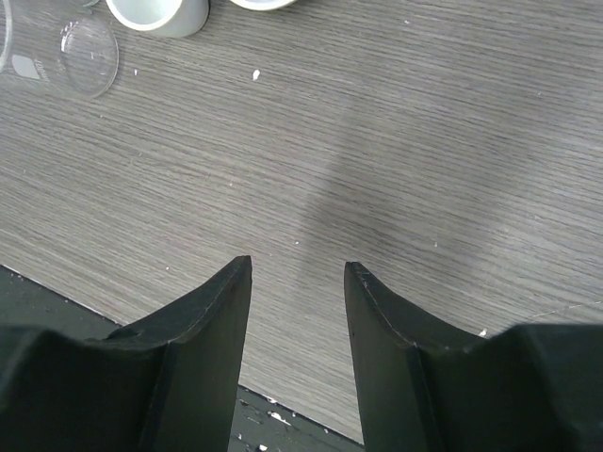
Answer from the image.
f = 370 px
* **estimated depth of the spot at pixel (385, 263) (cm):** 20.2
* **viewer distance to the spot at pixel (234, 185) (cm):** 22.0
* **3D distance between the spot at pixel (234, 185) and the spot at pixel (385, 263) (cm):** 9.8
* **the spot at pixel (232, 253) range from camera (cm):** 22.8
